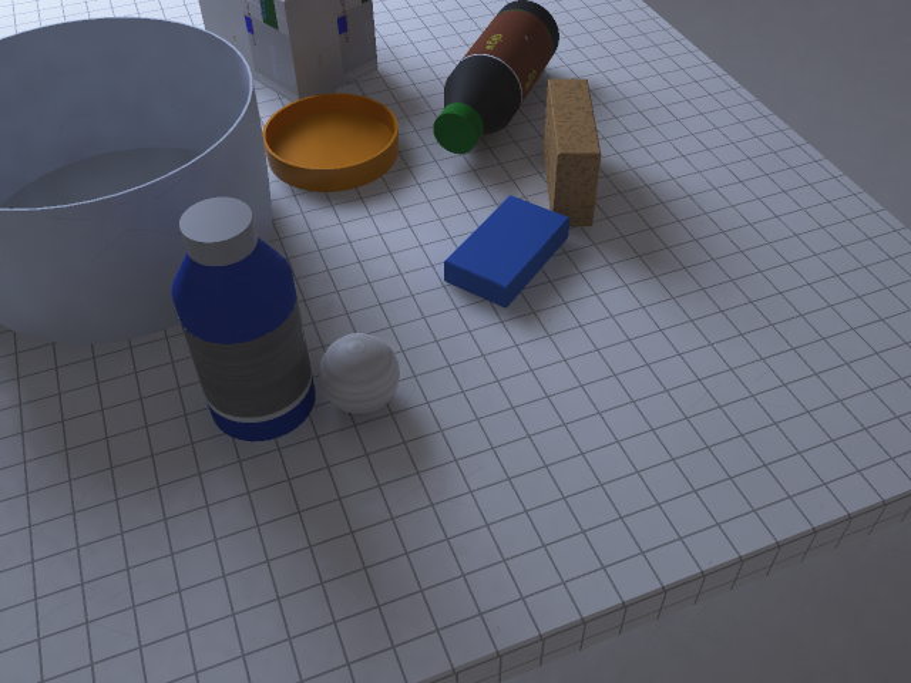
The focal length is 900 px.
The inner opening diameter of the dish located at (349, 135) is 8.6 cm.
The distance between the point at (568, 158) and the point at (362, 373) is 18.5 cm.
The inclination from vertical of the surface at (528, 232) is 90 deg.
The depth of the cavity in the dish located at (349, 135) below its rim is 1.4 cm.
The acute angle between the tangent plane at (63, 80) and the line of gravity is 2 deg.
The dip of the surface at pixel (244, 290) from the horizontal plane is 60 deg.
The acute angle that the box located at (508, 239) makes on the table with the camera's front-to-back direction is 34 deg.
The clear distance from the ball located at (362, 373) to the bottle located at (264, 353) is 0.5 cm.
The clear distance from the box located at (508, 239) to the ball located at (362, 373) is 7.5 cm.
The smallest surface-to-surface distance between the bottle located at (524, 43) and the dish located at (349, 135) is 2.6 cm.
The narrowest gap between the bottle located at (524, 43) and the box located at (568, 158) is 2.3 cm.
